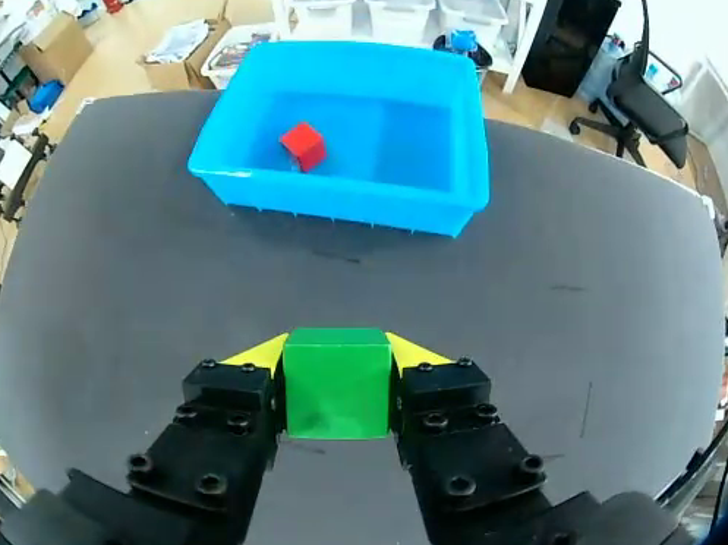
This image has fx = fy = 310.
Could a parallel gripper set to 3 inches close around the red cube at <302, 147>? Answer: Yes.
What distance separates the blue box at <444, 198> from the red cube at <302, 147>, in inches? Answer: 5 inches.
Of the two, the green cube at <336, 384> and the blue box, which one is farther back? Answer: The blue box.
